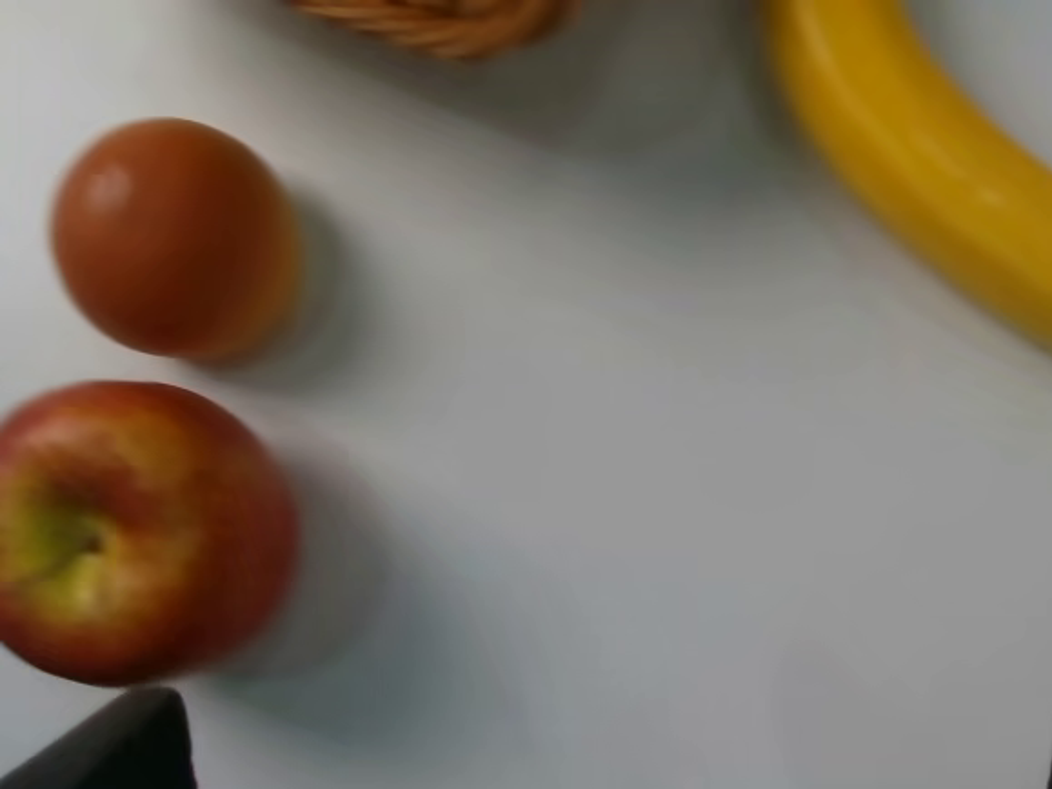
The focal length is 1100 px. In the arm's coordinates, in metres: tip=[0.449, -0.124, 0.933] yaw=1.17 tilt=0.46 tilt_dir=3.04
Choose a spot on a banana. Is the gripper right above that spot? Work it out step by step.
Banana: at (982, 182)
Going straight down, the gripper lands at: (671, 571)
Error right in the picture ≈ 0.082 m
Error up in the picture ≈ 0.104 m
Picture right, in the arm's axes = (cos(yaw), sin(yaw)) = (cos(1.17), sin(1.17)) = (0.390, 0.921)
Picture up, in the arm's axes = (-sin(yaw), cos(yaw)) = (-0.921, 0.390)
Move = error right * picture right + error up * picture up = 0.082 * (0.390, 0.921) + 0.104 * (-0.921, 0.390) = (-0.064, 0.116) m
Goal = tip + move = (0.449, -0.124) + (-0.064, 0.116) = (0.385, -0.008) m
Distance to move = sqrt((-0.064)^2 + 0.116^2) = 0.132 m
Lined up (within 0.02 m)? 0.132 >= 0.02, so no
